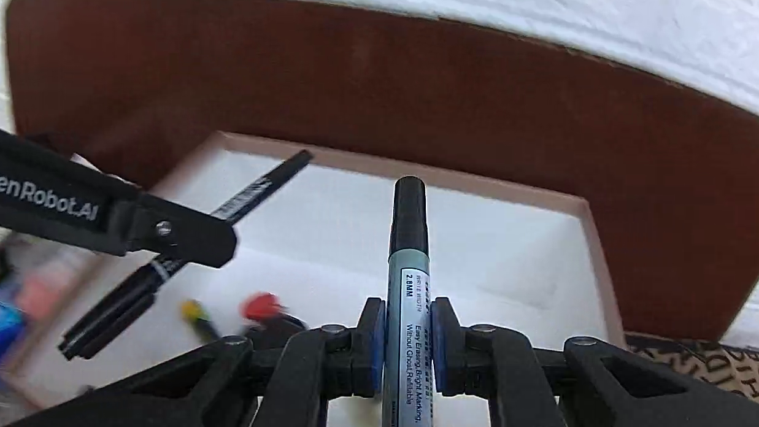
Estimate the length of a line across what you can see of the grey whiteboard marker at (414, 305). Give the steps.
Physical size ≈ 1.2 cm
Endpoints: (387, 305), (429, 306)
Size in pixels = sqrt((429 - 387)^2 + (306 - 305)^2) = 42 px
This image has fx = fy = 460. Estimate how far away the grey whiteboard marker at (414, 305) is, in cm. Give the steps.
Depth = focal length * physical size / size in pixels = 460 * 1.2 / 42 = 13.1 cm
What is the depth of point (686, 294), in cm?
37.6
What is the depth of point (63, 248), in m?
0.292
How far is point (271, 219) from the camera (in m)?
0.392
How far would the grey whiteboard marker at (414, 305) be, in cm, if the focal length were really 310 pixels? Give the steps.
Depth = focal length * physical size / size in pixels = 310 * 1.2 / 42 = 8.9 cm
